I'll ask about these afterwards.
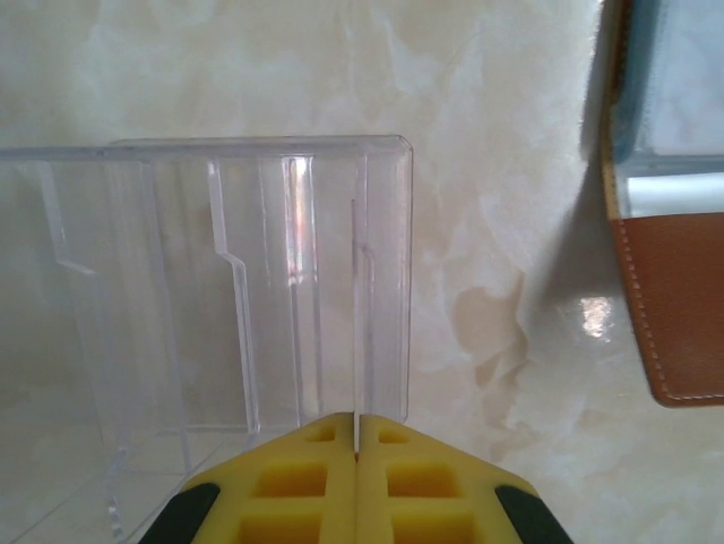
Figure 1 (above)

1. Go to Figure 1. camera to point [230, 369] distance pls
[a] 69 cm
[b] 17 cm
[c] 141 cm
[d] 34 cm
b
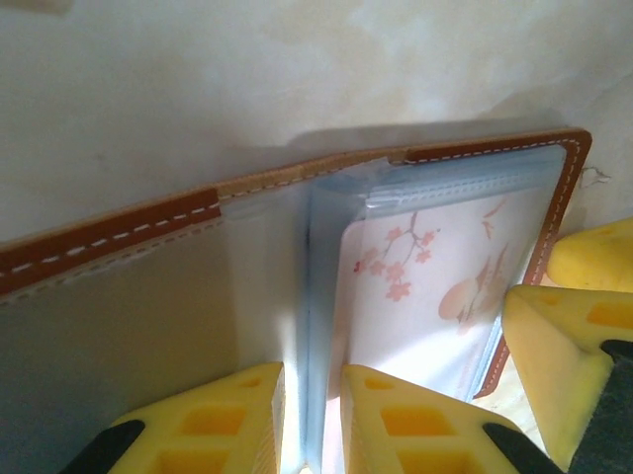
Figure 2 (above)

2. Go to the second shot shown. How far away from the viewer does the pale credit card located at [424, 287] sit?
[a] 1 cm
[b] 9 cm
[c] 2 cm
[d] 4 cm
b
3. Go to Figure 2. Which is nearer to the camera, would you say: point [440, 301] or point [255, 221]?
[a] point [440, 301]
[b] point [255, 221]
b
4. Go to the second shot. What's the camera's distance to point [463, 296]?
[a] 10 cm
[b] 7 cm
a
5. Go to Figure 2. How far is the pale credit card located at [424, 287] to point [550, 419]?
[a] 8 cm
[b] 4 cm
b
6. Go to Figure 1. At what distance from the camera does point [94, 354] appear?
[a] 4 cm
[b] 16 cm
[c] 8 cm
b
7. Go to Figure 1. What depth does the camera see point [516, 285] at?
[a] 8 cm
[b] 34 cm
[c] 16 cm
c
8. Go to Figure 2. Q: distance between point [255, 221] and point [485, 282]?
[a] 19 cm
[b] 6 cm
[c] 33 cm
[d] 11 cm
b
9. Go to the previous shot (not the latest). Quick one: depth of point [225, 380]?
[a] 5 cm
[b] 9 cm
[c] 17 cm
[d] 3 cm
c
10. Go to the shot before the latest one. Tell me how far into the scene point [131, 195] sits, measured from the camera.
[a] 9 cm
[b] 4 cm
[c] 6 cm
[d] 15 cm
d
